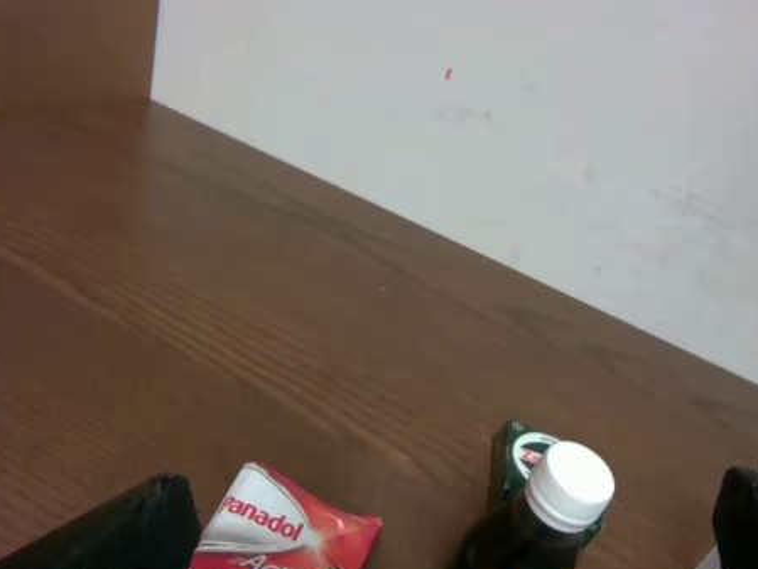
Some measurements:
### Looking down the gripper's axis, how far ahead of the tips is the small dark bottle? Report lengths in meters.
0.079 meters or so.

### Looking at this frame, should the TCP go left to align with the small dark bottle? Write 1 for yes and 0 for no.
0

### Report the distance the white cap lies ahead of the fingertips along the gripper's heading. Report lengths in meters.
Around 0.083 meters to go.

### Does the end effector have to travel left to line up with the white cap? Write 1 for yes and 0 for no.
0

